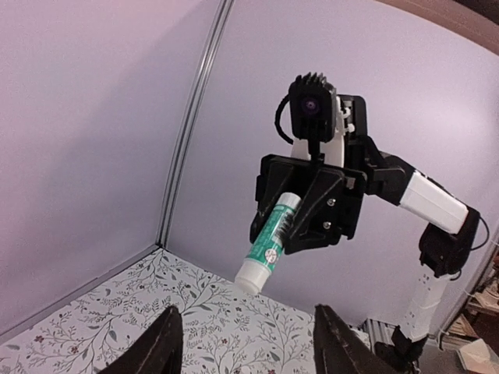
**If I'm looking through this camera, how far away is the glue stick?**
15.2 centimeters

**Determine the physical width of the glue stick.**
1.8 centimeters

